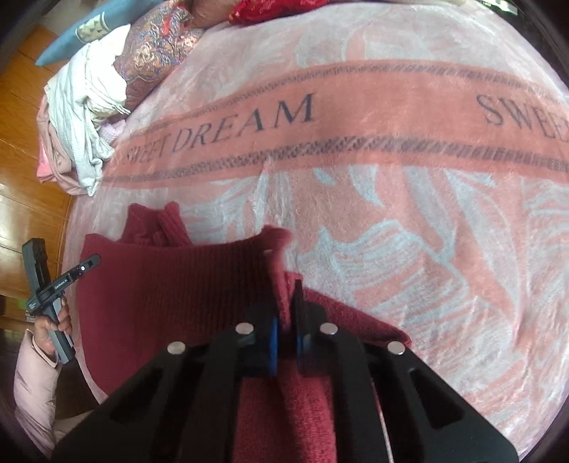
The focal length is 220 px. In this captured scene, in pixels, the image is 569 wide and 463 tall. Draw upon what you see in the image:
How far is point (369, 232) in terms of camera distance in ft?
0.456

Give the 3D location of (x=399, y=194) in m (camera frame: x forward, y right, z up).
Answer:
(0.136, 0.079, 0.027)

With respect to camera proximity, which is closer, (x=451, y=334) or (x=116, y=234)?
(x=451, y=334)

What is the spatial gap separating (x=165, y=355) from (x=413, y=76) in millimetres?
280

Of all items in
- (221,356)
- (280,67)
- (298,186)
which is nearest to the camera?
(221,356)

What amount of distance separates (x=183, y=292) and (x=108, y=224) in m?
0.303

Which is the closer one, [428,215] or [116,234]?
[428,215]

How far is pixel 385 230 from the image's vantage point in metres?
0.135

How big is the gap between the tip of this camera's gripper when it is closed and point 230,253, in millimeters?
57

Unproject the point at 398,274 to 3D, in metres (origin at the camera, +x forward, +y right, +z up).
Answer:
(0.125, 0.073, -0.026)

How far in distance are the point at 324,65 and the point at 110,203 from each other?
1.477 ft

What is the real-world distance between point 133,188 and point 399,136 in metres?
0.381

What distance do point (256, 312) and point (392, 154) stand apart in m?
0.143

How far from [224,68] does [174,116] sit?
12.5 cm

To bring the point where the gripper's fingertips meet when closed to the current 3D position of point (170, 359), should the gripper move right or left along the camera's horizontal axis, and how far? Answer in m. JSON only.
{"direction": "left", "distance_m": 0.042}

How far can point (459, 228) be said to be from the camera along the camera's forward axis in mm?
114

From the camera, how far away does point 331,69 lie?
190 mm

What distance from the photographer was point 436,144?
0.429 ft

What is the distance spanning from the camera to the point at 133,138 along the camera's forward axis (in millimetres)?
377

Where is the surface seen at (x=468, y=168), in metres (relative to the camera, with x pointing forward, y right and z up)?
(0.117, 0.138, 0.049)

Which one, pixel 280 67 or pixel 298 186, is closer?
pixel 298 186

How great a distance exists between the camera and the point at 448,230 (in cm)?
11.7

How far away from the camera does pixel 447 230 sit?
0.117 meters

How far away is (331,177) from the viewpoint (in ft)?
0.516

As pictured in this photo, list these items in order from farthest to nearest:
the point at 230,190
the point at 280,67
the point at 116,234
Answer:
the point at 116,234 > the point at 280,67 > the point at 230,190

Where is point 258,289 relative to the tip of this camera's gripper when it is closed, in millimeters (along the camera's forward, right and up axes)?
(13, -19, -1)

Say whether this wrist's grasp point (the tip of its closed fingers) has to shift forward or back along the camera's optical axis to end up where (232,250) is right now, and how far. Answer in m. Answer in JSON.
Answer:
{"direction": "forward", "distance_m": 0.031}
